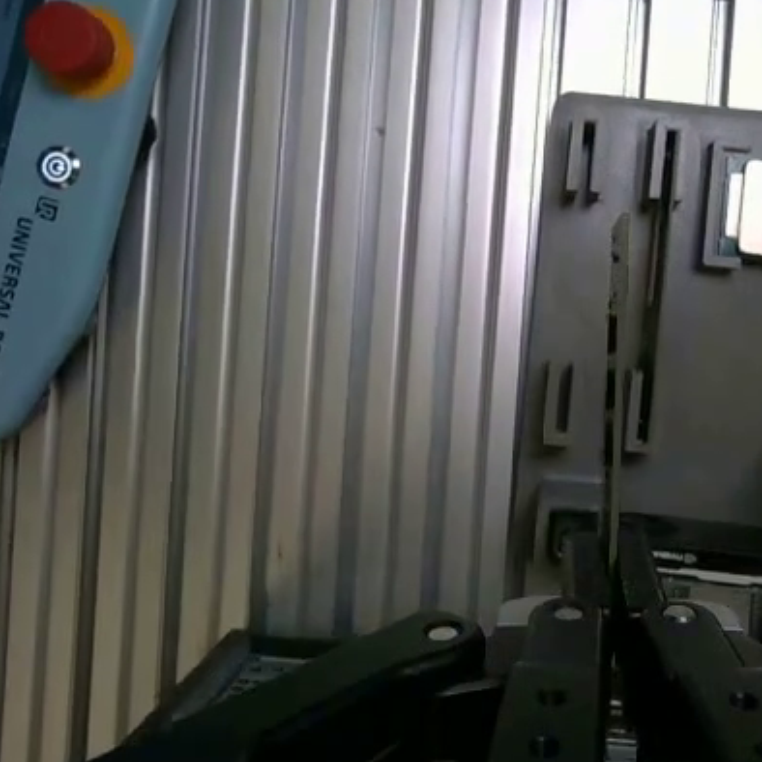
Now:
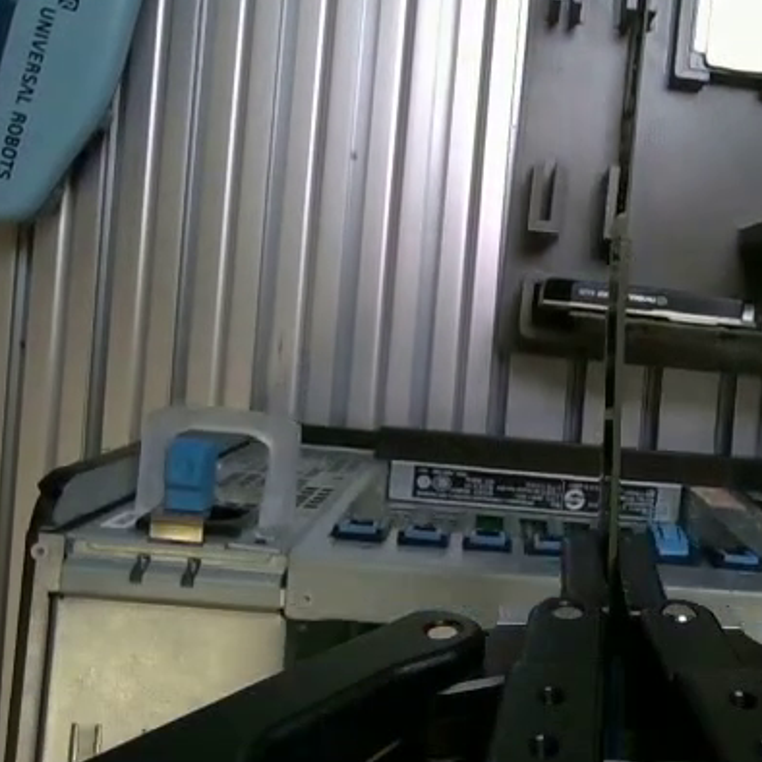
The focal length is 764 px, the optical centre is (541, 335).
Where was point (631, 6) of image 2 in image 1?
[654, 191]
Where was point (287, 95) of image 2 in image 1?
[283, 282]
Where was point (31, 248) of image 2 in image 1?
[17, 452]
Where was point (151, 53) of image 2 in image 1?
[139, 240]
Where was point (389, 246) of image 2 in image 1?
[393, 445]
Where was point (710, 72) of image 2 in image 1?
[742, 257]
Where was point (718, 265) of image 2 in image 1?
[751, 465]
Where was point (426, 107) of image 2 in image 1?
[432, 293]
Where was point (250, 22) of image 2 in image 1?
[243, 204]
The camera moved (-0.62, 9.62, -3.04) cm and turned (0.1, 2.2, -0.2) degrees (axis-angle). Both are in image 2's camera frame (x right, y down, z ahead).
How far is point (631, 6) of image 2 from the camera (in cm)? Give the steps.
In image 1: (654, 191)
Lens distortion: small
Without the rotation = (654, 191) rotated by (-0.1, -2.2, 0.2) degrees = (625, 193)
Shift in y = 193 - 6 = 187 px
Pixels from centre = 193 - 335 = -142 px
Depth = (focal length * move down - pixels from centre * move ahead) / shift = (764 * 9.62 - (-142) * (-3.04)) / 187 = (7349.68 - 431.68) / 187 = 6918 / 187 = 37.0 cm
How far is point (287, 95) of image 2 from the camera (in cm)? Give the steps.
In image 1: (283, 282)
Lens distortion: small
Without the rotation = (283, 282) rotated by (-0.1, -2.2, 0.2) degrees = (250, 282)
Shift in y = 282 - 95 = 187 px
Pixels from centre = 282 - 335 = -53 px
Depth = (focal length * move down - pixels from centre * move ahead) / shift = (764 * 9.62 - (-53) * (-3.04)) / 187 = (7349.68 - 161.12) / 187 = 7188.56 / 187 = 38.4 cm
